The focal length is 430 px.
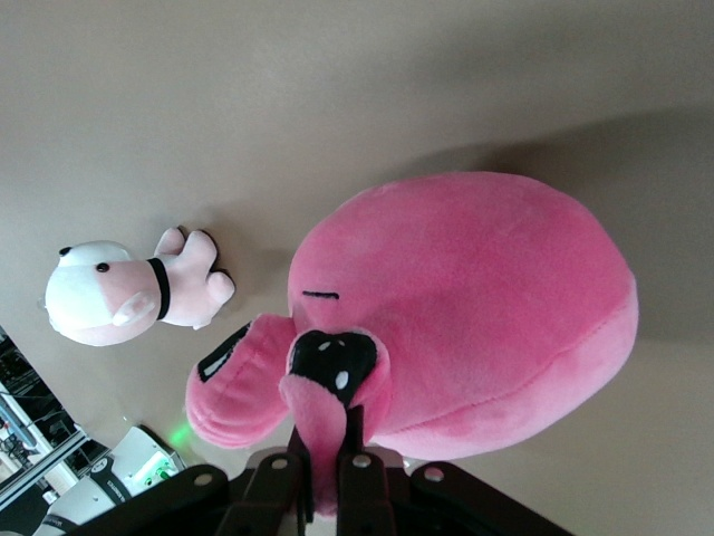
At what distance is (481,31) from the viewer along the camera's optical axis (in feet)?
0.858

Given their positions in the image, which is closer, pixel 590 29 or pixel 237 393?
pixel 237 393

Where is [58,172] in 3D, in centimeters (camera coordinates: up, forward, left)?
(14.7, 64.5, 45.4)

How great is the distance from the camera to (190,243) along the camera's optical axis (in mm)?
504

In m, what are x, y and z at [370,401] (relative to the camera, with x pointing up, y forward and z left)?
(-0.044, 0.145, -0.004)

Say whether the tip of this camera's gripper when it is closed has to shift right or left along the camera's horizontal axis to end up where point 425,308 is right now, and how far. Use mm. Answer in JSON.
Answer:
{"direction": "right", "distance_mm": 36}

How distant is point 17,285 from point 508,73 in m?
1.254

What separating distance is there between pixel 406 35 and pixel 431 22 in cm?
1.8

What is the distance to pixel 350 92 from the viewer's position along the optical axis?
0.327 m

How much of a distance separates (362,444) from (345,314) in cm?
6.2

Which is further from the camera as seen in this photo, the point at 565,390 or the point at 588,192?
the point at 588,192

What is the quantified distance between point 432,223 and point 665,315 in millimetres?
208

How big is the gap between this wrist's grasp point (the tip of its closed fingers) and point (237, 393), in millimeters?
41

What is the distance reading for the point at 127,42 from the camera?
42.8 centimetres

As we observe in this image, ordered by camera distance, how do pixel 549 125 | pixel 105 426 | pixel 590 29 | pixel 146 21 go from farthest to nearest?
pixel 105 426, pixel 146 21, pixel 549 125, pixel 590 29

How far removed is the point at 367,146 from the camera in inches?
13.54

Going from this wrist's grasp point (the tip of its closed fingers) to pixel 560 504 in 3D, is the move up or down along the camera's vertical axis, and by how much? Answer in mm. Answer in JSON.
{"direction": "down", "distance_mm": 179}

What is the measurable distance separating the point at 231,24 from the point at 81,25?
0.716ft

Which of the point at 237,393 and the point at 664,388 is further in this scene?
the point at 664,388

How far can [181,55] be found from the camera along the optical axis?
399 millimetres

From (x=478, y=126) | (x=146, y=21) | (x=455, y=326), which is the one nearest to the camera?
(x=455, y=326)

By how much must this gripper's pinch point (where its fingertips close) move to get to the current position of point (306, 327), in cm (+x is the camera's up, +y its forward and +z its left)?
(3.4, 2.7, 1.3)

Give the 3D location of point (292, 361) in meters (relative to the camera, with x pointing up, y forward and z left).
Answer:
(-0.031, 0.145, 0.022)

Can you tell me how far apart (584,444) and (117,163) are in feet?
2.000

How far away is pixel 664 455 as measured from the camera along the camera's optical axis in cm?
34.4

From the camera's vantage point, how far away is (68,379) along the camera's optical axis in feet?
4.217

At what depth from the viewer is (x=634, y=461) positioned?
36.3 centimetres
